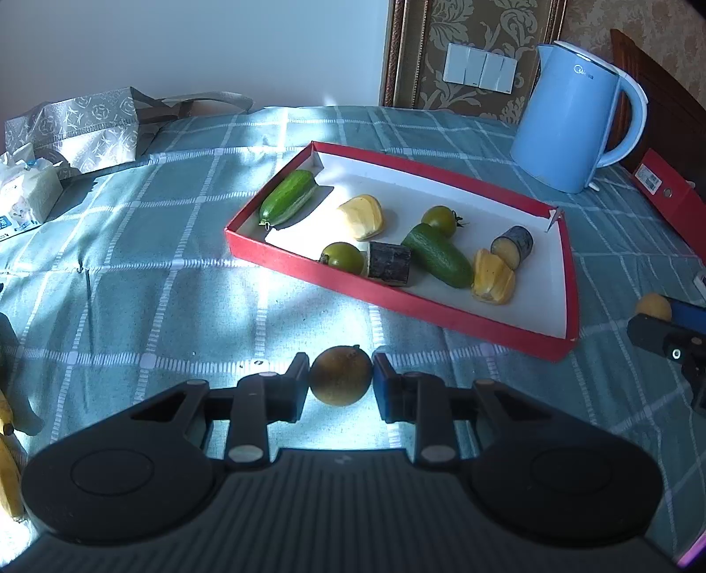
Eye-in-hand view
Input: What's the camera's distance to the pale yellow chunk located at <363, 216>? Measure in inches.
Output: 11.8 inches, roughly.
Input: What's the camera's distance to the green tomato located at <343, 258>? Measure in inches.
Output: 10.1 inches, roughly.
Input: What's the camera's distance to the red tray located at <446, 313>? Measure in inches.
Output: 9.3 inches, roughly.
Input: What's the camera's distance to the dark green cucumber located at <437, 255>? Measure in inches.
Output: 10.6 inches, roughly.
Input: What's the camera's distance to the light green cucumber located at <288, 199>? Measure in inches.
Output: 12.2 inches, roughly.
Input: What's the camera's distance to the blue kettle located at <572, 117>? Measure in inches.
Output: 14.0 inches, roughly.
